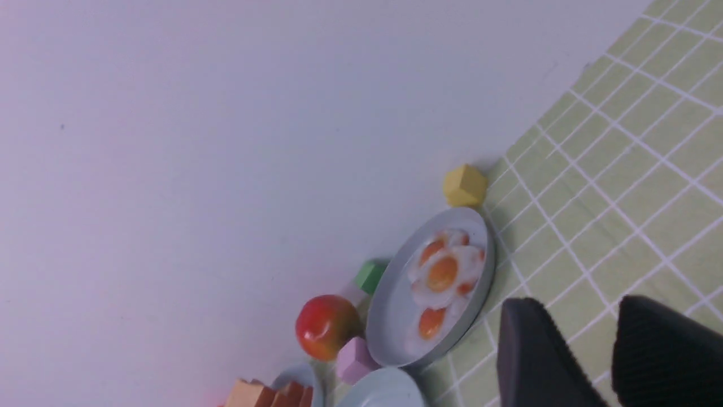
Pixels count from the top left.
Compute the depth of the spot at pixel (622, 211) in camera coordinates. 38.7 centimetres from the camera.
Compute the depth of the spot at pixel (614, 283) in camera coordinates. 35.8 centimetres from the camera.
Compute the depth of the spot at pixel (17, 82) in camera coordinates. 52.0 centimetres from the camera.
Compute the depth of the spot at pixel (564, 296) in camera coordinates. 38.9 centimetres from the camera.
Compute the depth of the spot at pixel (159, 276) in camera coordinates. 64.9 centimetres from the camera.
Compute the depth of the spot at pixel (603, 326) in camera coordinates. 34.6 centimetres from the camera.
